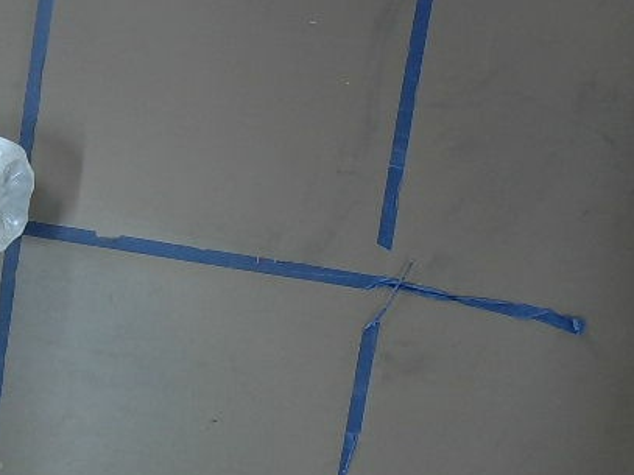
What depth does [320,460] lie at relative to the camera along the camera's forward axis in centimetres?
48.4

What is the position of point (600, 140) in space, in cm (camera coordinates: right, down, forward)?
(17.9, -6.1, 46.3)

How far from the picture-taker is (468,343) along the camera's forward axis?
18.71 inches

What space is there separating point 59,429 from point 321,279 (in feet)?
0.677

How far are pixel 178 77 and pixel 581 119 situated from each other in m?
0.258

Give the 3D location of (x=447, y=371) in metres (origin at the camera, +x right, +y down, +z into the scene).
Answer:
(0.086, 0.088, 0.477)

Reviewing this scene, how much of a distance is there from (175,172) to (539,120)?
0.236m

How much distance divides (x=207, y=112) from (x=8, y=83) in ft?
0.436

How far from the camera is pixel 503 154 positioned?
46.5cm

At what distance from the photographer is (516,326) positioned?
473 millimetres

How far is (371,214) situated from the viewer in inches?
18.52

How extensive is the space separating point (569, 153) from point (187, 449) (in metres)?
0.317

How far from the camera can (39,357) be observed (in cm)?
48.4

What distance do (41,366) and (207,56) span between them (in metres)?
0.236

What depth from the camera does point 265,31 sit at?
1.520 ft

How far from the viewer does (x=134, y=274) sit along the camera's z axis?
18.83 inches

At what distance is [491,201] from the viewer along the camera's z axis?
0.468 meters

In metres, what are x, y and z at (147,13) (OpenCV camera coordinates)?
(-0.109, -0.144, 0.465)
